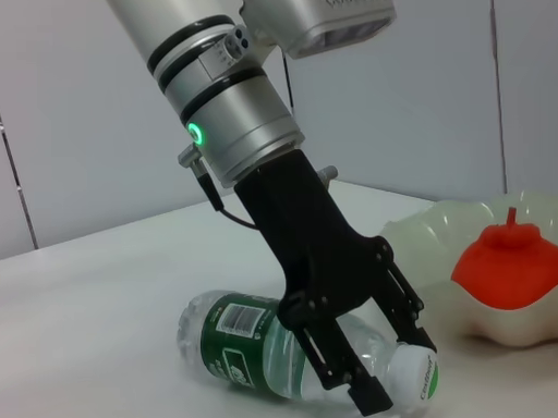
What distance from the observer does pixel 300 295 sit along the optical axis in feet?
1.10

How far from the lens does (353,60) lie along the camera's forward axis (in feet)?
2.88

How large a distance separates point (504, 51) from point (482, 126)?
85 mm

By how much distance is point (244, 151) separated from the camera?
1.144ft

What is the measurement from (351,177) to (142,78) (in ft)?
1.08

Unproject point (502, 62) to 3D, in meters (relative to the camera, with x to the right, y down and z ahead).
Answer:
(0.223, -0.146, 0.654)

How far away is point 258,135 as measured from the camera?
349mm

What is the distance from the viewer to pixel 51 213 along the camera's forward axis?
92.5cm

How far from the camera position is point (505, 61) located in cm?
65.2

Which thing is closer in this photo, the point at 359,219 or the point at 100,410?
the point at 100,410

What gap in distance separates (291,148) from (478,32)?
1.307 ft

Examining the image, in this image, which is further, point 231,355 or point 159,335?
point 159,335

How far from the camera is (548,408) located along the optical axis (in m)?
0.37

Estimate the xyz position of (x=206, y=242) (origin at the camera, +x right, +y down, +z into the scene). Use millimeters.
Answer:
(-87, 40, 799)

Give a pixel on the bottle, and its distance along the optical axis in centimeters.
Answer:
(257, 346), 40.8 centimeters

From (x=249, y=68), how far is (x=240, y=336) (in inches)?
6.68

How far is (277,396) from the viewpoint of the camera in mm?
433

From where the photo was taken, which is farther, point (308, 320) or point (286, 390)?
point (286, 390)
